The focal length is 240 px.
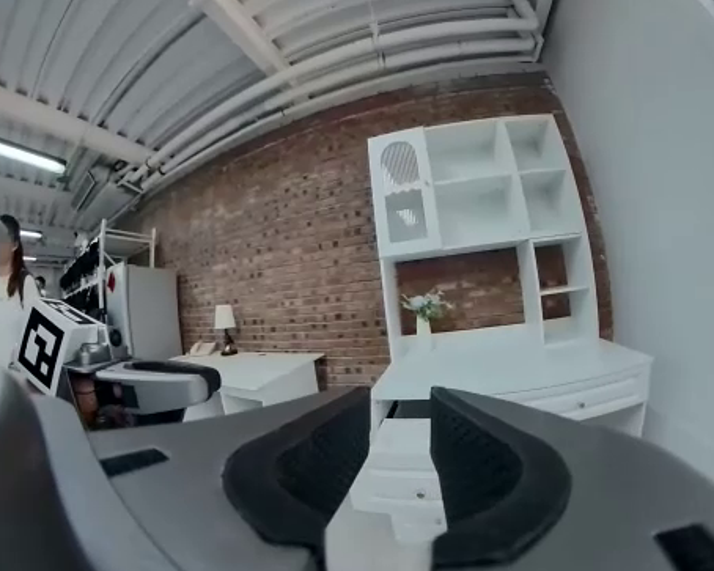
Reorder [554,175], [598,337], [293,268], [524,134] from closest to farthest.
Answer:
1. [598,337]
2. [554,175]
3. [524,134]
4. [293,268]

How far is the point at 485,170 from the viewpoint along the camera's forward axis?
1.163 m

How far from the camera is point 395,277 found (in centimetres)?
138.6

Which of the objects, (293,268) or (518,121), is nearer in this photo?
(518,121)

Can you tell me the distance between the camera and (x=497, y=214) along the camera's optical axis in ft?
3.757

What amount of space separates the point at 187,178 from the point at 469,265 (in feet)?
9.524

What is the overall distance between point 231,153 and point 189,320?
64.65 inches

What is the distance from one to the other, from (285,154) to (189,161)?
1.101m

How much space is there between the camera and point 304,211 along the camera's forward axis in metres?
1.672

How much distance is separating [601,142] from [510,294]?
1.060 metres

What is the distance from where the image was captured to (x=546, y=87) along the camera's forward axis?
1043 mm

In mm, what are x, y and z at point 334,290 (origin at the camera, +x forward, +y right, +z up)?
(1583, -151, -32)

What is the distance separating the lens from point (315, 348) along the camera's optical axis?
1636 millimetres

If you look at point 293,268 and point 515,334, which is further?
point 293,268

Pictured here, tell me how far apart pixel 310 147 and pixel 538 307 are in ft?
6.049

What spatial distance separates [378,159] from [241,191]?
53.92 inches

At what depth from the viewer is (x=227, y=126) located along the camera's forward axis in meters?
1.675

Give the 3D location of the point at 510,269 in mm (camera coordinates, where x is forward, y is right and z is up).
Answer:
(1191, 875, 83)

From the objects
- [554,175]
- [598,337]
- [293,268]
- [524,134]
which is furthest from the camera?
[293,268]

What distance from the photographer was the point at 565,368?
632mm

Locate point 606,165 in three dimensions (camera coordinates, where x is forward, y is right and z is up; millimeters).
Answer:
(789, 1352, 654)

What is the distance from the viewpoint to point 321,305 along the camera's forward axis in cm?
161.6

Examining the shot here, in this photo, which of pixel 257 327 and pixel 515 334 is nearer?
pixel 515 334
